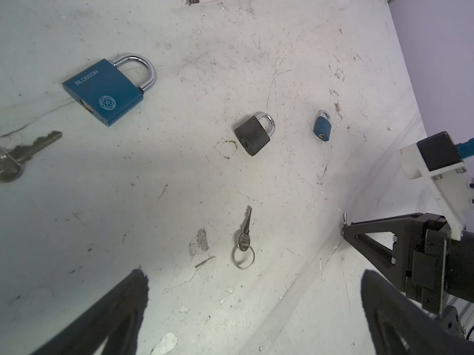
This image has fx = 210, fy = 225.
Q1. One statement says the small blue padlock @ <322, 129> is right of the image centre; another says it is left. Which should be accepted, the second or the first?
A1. The first.

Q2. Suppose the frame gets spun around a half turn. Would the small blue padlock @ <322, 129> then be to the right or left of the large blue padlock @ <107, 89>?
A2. Left.

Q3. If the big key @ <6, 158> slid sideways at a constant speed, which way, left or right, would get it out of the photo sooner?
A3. Left.

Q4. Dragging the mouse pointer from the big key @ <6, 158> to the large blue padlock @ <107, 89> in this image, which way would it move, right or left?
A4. Right.

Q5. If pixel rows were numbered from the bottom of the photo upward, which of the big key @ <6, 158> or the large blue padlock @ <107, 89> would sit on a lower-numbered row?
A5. The big key.

